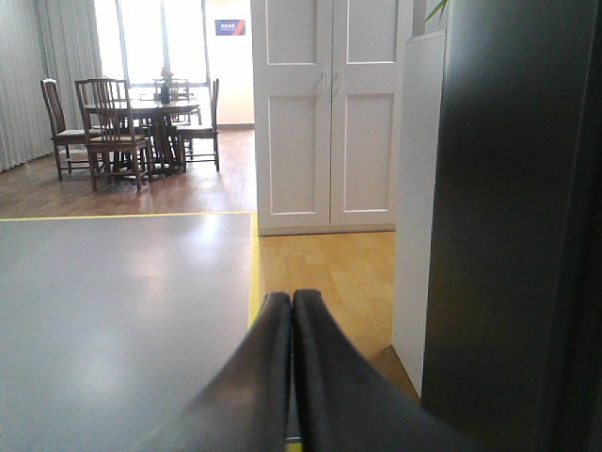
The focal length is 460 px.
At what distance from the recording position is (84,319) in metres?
1.99

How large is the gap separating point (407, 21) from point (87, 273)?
2137 mm

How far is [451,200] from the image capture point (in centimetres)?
96.1

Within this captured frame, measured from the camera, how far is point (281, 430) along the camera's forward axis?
63 mm

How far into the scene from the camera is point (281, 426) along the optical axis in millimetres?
64

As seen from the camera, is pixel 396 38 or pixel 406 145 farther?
pixel 396 38

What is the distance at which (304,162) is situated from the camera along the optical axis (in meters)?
2.63

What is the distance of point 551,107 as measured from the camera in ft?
2.00

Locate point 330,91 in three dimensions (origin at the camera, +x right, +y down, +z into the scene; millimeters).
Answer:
(227, -640, 2506)

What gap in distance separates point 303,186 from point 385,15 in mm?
1016

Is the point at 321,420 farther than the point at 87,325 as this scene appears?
No

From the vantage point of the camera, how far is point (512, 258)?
73.0 cm

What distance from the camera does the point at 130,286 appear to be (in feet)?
7.39

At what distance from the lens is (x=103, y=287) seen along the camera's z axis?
2260 mm

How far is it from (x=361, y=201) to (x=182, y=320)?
125.8 centimetres

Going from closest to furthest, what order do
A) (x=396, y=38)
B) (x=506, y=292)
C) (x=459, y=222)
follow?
(x=506, y=292), (x=459, y=222), (x=396, y=38)

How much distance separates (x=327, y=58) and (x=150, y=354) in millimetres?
1690

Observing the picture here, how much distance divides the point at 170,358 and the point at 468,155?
131.9cm

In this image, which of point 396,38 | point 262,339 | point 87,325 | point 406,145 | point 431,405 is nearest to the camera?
point 262,339

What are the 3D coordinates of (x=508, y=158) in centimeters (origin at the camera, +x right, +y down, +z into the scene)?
(35.1, -8.1, 73.8)

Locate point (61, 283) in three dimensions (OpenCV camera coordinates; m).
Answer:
(-1.143, 0.376, 2.328)

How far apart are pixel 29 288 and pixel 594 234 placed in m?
2.44
